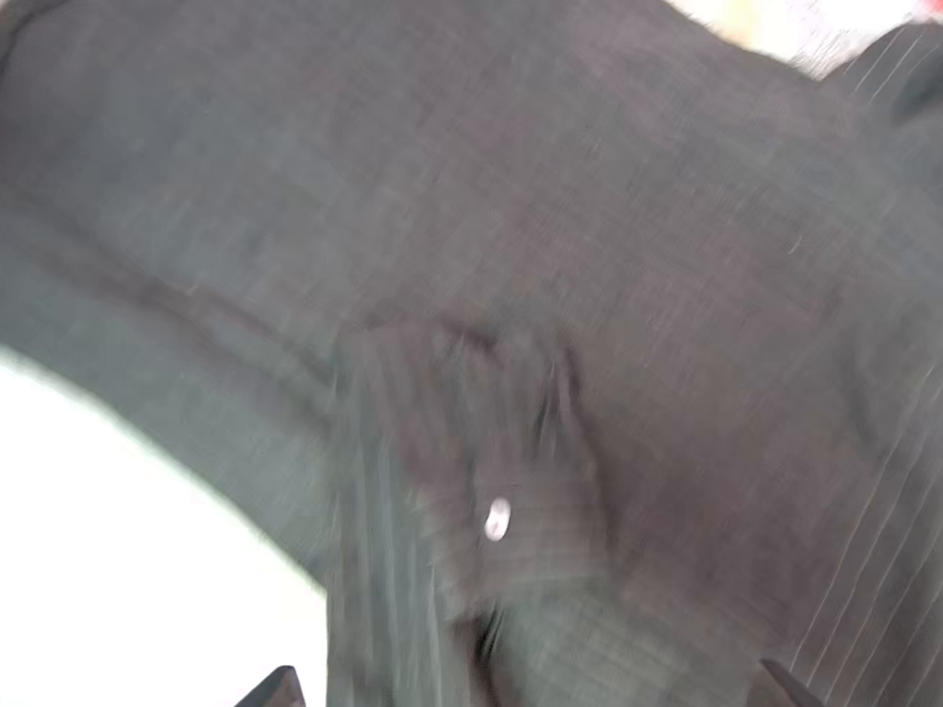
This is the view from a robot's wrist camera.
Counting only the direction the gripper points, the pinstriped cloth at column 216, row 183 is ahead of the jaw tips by 22.7 cm.
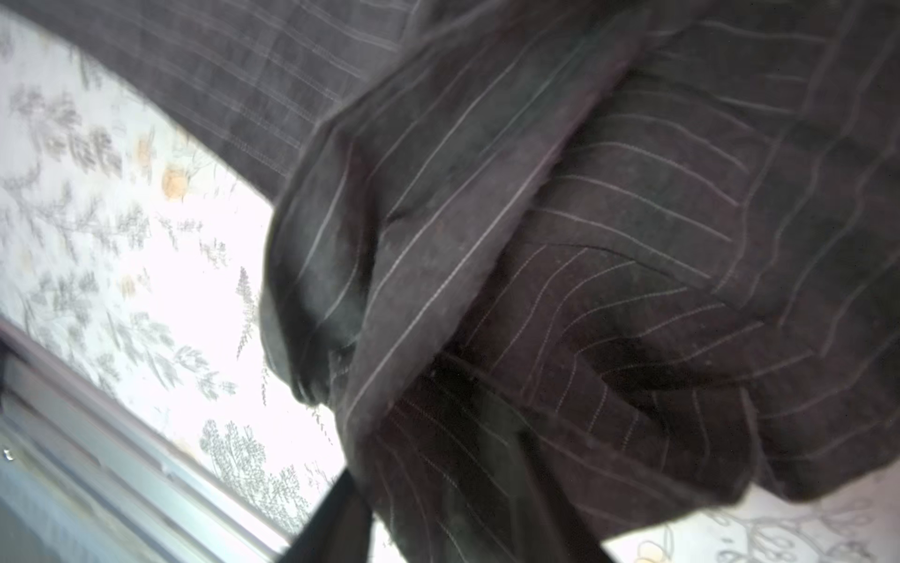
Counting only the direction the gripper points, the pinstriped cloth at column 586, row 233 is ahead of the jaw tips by 4.2 cm.
